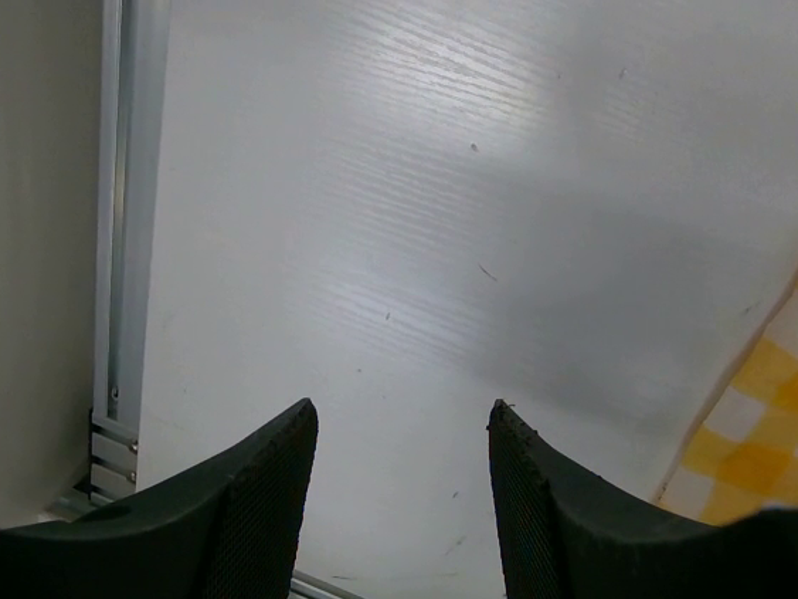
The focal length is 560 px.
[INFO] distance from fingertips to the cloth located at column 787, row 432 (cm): 20.2
